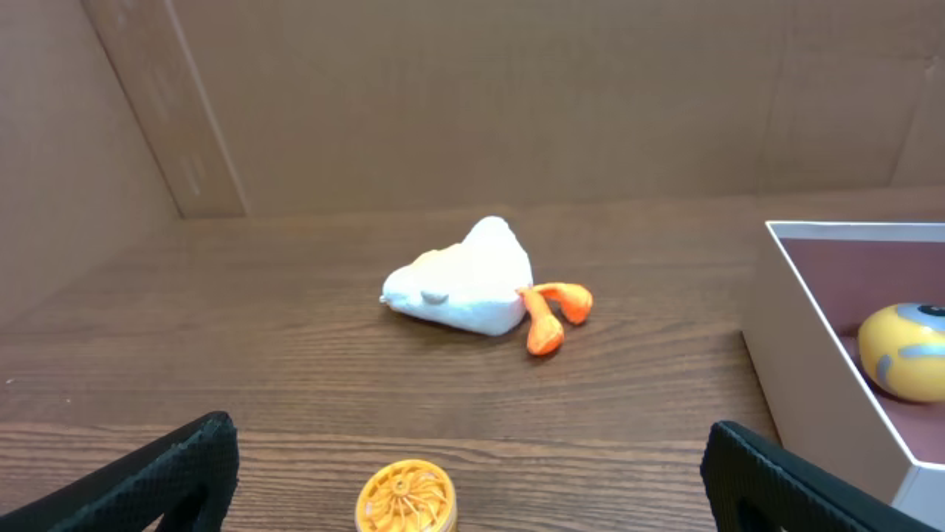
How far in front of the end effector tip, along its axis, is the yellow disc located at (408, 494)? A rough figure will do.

0.10 m

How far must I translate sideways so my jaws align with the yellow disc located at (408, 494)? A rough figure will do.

left 0.03 m

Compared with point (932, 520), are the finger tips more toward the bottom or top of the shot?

top

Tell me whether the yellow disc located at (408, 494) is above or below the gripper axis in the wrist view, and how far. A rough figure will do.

down 0.14 m

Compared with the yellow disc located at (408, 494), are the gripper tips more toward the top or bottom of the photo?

top

